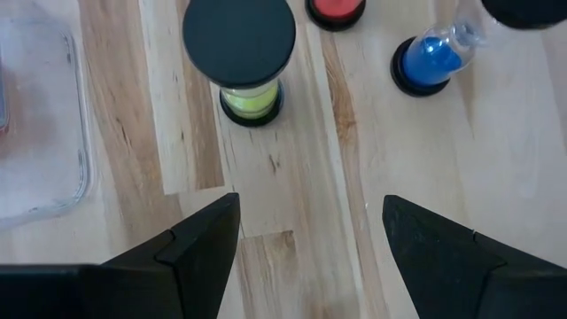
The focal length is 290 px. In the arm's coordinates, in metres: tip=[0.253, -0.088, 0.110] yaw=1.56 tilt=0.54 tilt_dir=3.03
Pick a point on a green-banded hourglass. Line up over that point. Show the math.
Green-banded hourglass: pixel (241, 57)
Going straight down, the gripper lands at: (292, 214)
Error right in the picture ≈ -0.028 m
Error up in the picture ≈ 0.061 m
Picture right, in the arm's axes = (cos(yaw), sin(yaw)) = (cos(1.56), sin(1.56)) = (0.011, 1.000)
Picture up, in the arm's axes = (-sin(yaw), cos(yaw)) = (-1.000, 0.011)
Move = error right × picture right + error up × picture up = -0.028 × (0.011, 1.000) + 0.061 × (-1.000, 0.011) = (-0.061, -0.027) m
Goal = tip + move = (0.253, -0.088) + (-0.061, -0.027) = (0.192, -0.115) m
Distance to move = √((-0.061)² + (-0.027)²) = 0.067 m
Lined up to begin with (within 0.02 m)? 0.067 ≥ 0.02, so no
